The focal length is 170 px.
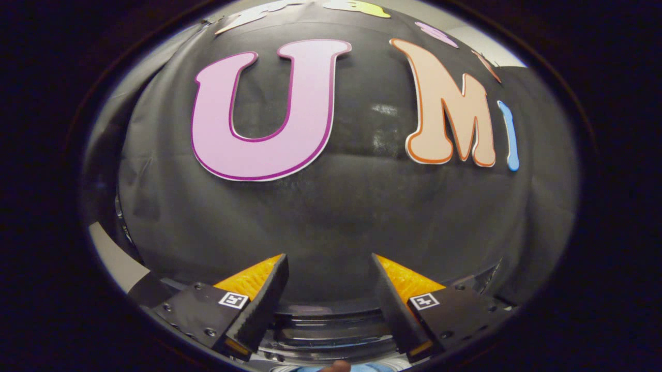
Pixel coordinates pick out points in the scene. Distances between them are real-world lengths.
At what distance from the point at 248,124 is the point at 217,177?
12.0cm

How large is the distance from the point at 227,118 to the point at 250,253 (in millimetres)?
296

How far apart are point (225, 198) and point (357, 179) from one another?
0.235 m

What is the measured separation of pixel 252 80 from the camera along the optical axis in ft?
0.679

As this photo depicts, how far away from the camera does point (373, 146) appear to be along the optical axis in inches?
9.67

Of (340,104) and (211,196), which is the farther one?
(211,196)

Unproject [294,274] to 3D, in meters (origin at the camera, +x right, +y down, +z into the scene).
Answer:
(-0.082, 0.192, 0.305)

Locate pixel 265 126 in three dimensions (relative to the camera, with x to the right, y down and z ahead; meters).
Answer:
(-0.109, -0.120, 0.233)

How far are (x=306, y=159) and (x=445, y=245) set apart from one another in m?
0.365

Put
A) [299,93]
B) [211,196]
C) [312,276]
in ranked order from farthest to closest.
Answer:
1. [312,276]
2. [211,196]
3. [299,93]

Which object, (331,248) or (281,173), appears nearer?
(281,173)

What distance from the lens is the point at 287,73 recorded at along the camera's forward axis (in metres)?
0.207

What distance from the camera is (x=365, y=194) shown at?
10.47 inches

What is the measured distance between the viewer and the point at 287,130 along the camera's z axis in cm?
23.3

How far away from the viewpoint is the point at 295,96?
21.8cm

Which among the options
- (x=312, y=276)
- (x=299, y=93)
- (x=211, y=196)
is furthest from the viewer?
(x=312, y=276)

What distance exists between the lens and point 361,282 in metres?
0.320

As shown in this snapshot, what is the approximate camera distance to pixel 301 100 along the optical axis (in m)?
0.220

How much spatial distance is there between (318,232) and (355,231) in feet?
0.204

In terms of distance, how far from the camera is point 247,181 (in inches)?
9.98

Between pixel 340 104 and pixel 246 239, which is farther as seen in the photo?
pixel 246 239

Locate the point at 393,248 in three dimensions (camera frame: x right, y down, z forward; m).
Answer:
(0.116, 0.124, 0.301)

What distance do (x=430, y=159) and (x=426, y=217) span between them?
127 millimetres
